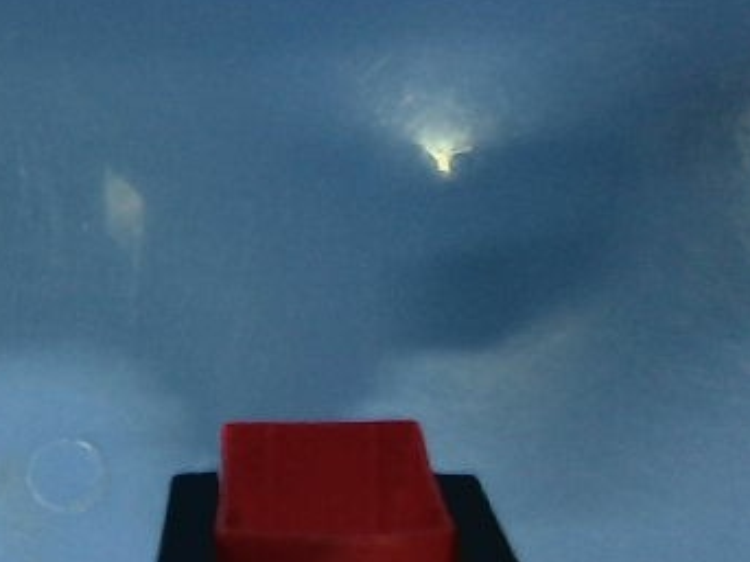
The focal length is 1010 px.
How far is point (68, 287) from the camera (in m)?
0.198
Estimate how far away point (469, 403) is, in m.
0.201
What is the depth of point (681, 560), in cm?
20.7
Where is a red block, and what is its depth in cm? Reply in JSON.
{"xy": [335, 554], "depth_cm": 13.3}
